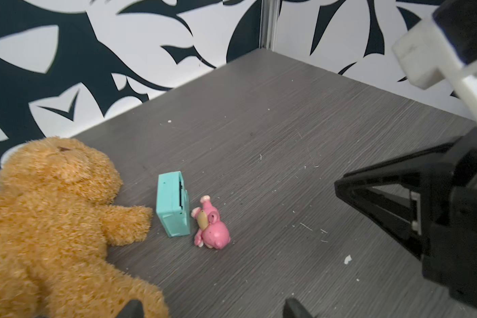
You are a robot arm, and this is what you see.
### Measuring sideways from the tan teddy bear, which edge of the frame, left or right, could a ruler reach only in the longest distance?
right

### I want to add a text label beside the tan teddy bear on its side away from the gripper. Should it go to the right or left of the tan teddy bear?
left

